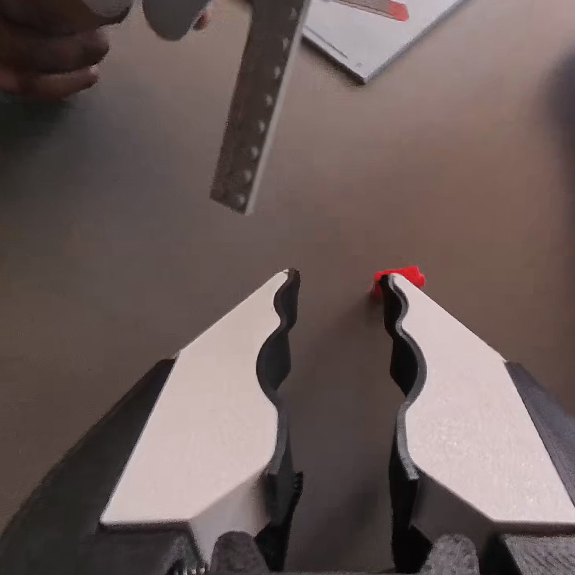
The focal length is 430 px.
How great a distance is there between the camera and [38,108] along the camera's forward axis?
22.5 centimetres

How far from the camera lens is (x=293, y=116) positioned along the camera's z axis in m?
0.204

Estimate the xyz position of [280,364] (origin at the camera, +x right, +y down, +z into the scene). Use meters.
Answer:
(-0.001, 0.020, 0.107)

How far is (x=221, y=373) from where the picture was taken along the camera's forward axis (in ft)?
0.302

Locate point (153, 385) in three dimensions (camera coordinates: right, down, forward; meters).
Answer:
(-0.026, 0.020, 0.090)

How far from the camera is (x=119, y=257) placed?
190 mm

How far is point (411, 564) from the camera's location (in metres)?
0.131

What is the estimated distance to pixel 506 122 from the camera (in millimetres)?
187

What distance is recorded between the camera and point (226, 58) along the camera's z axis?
0.222 meters

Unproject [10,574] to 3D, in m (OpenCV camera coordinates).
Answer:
(-0.036, 0.038, 0.060)

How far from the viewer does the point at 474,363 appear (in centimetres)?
8.9

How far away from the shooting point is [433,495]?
2.53 inches
